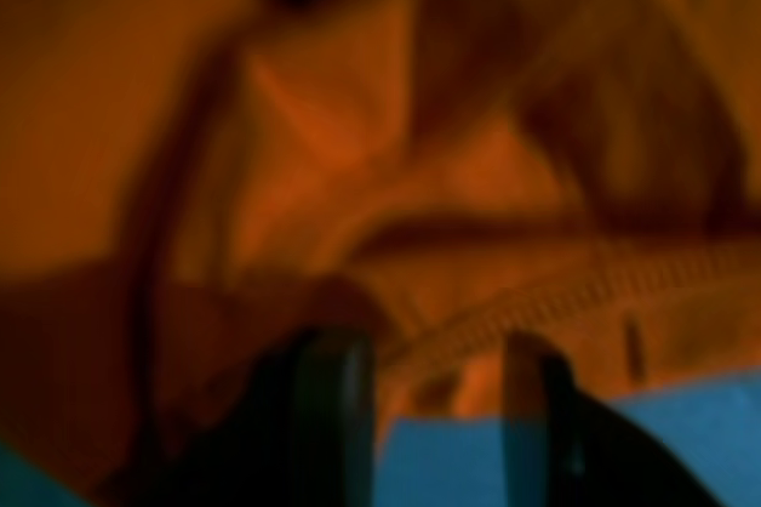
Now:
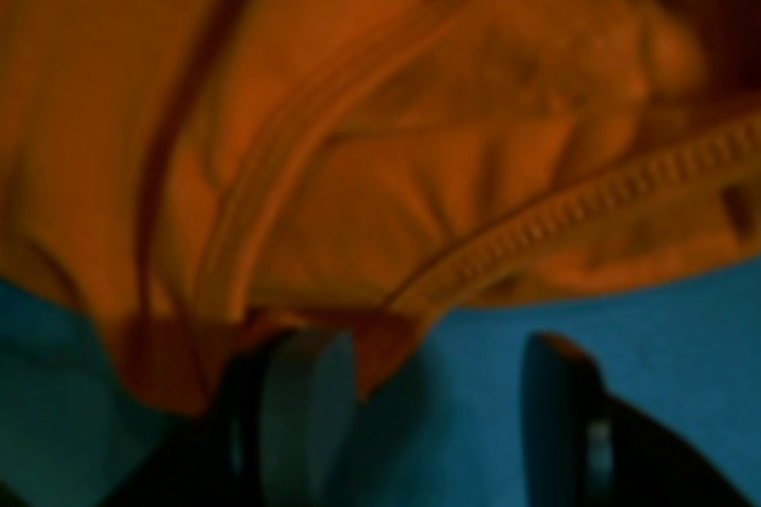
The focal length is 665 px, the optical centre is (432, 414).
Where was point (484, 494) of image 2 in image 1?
out of view
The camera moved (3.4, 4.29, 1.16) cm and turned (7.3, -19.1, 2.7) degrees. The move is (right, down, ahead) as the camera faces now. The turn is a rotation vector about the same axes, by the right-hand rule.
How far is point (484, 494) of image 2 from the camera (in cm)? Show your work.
Match in image 1: out of view, so can't triangulate
Estimated depth ≈ 14.1 cm
